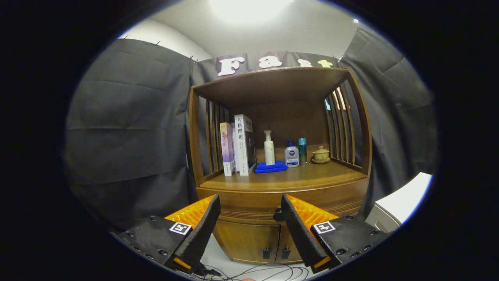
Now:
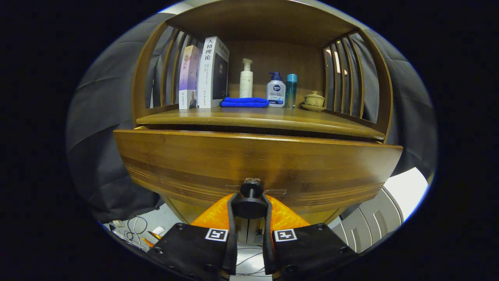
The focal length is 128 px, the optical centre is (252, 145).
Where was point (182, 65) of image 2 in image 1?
[222, 141]
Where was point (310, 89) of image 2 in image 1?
[317, 142]
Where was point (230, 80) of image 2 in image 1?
[256, 146]
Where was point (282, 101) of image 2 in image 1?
[297, 162]
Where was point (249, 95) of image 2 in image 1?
[273, 161]
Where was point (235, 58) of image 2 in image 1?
[257, 126]
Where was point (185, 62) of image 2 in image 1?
[224, 139]
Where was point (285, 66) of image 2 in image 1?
[295, 128]
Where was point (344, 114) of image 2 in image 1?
[343, 162]
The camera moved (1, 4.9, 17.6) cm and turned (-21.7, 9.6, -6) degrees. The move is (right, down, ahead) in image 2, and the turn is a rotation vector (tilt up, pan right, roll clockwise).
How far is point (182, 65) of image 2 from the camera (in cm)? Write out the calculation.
Same point in image 1: (222, 141)
Lens distortion: too large to triangulate
Estimated depth ≈ 25.0 cm
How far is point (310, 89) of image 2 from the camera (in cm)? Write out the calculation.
Same point in image 1: (317, 142)
Lens distortion: too large to triangulate
Estimated depth ≈ 44.2 cm
